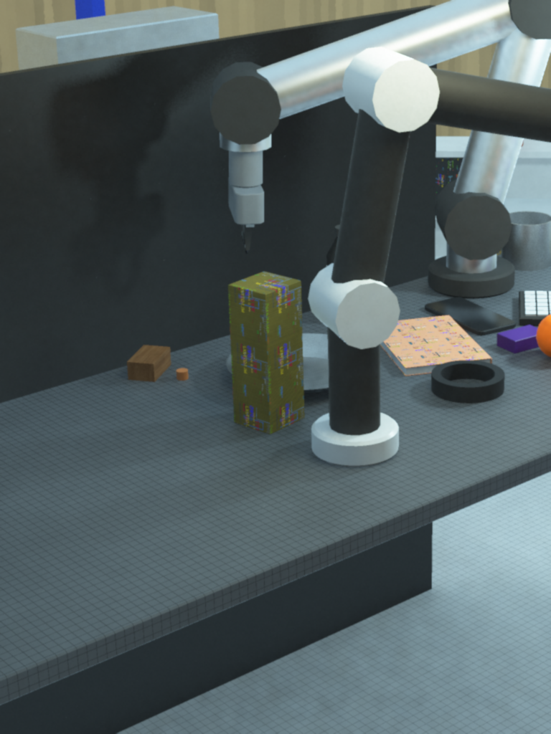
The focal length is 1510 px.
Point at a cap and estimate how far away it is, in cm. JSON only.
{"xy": [182, 374], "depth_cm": 219.0}
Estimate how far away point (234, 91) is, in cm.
235.2
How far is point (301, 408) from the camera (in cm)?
204.6
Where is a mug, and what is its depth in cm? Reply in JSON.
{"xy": [529, 241], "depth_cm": 259.3}
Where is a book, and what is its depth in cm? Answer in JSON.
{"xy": [430, 345], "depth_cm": 226.0}
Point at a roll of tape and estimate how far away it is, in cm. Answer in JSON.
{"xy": [468, 390], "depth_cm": 207.8}
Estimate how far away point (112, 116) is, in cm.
249.3
